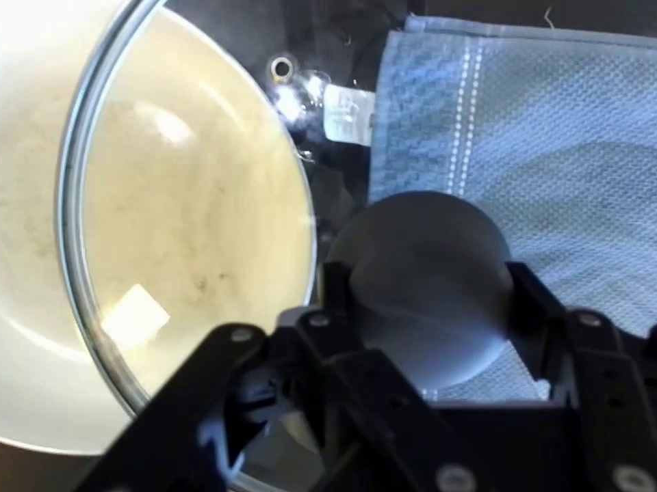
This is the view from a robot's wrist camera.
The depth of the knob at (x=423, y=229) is 6in.
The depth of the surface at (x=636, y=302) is 15in.
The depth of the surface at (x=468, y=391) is 15in.
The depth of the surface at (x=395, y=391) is 4in.
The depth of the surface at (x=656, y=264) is 15in.
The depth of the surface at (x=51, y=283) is 14in.
